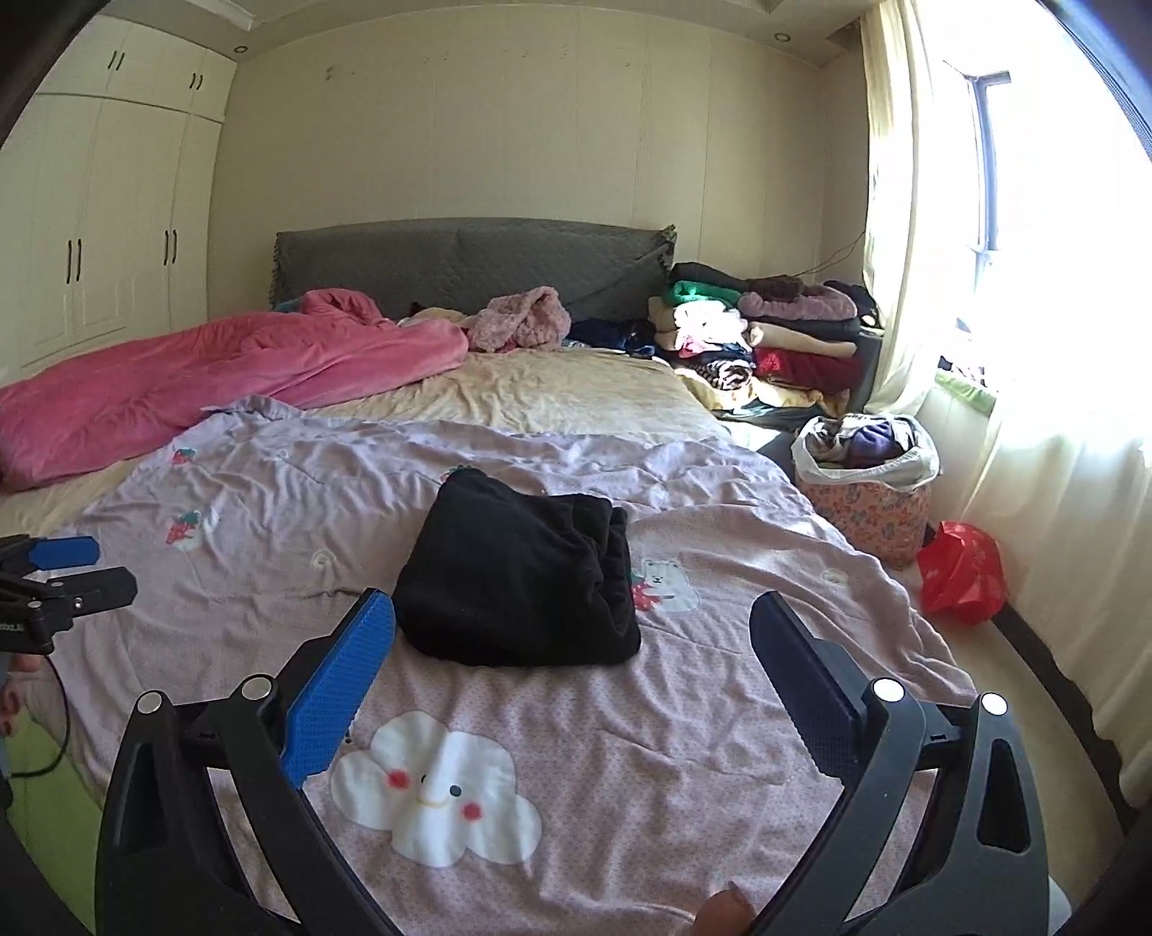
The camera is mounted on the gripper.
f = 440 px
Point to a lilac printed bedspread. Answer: (548, 728)
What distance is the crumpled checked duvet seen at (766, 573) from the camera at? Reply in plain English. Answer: I don't see any crumpled checked duvet in this image.
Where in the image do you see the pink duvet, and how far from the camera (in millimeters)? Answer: (217, 382), 763 millimetres
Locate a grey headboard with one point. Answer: (469, 263)
